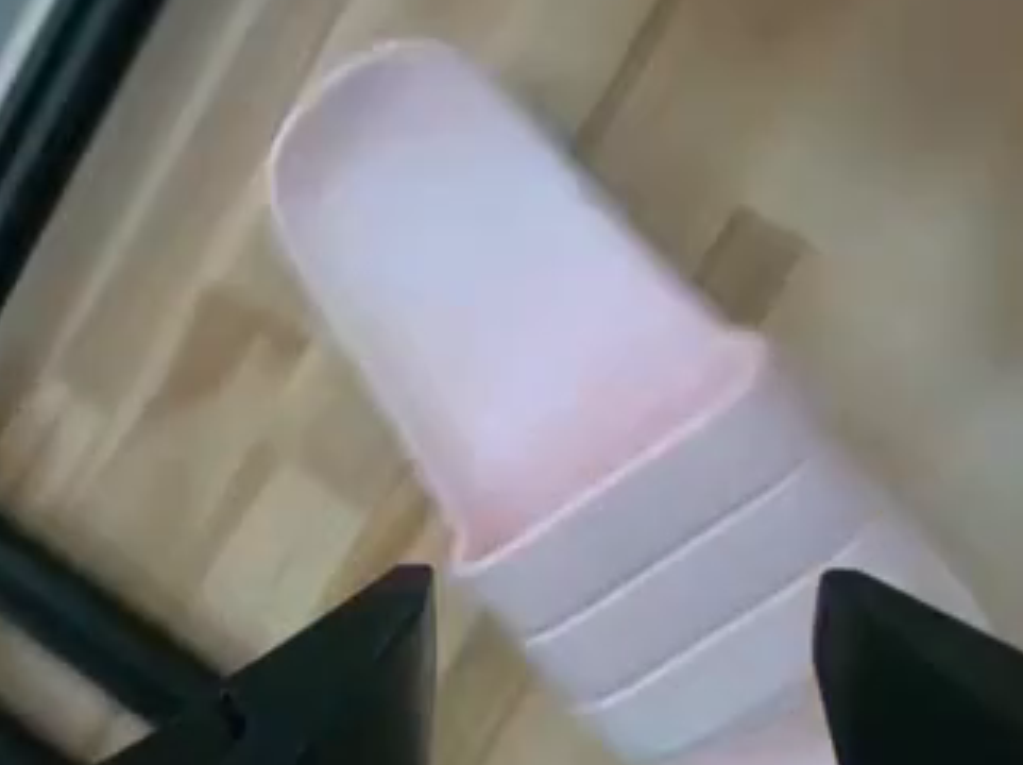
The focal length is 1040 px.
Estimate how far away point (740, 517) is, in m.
0.258
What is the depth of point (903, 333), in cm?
29.6
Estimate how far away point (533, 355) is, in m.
0.310
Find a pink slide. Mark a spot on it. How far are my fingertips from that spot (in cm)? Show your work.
Where the fingertips would meet: pixel (630, 610), depth ≈ 11.0 cm
Pink slide: pixel (648, 495), depth ≈ 25.9 cm
Ahead = object depth - fingertip depth = 25.9 - 11.0 = 14.9 cm
Right of the fingertips ≈ 1.8 cm
Down from the fingertips ≈ -0.3 cm
Distance = sqrt(ahead^2 + right^2 + down^2) = sqrt(14.9^2 + 1.8^2 + (-0.3)^2) = 15.0 cm
